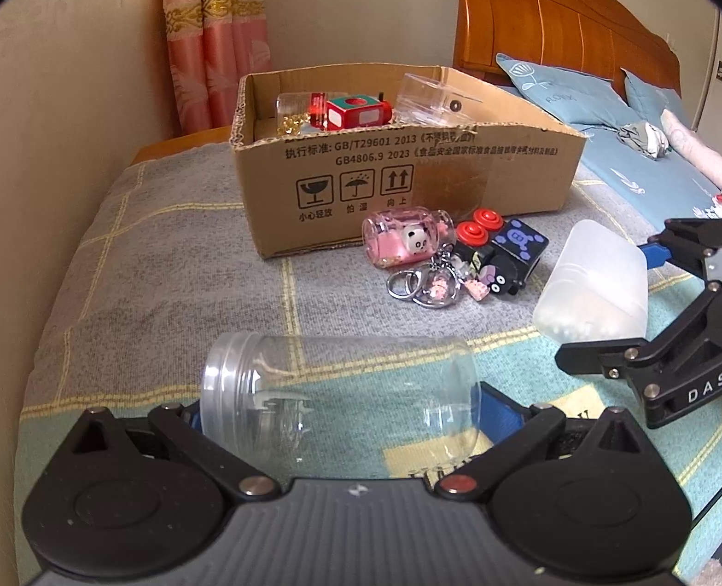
The cardboard box at [408, 179] lies at roughly 7.6 in from the camera.
The grey-green checked woven blanket at [177, 280] lies at roughly 7.6 in from the camera.
The spot at [166, 329] lies at roughly 6.6 in from the camera.
The spot at [137, 137] lies at roughly 15.3 in from the camera.
The spot at [594, 289] lies at roughly 5.6 in from the camera.
The spot at [504, 203] lies at roughly 9.1 in from the camera.
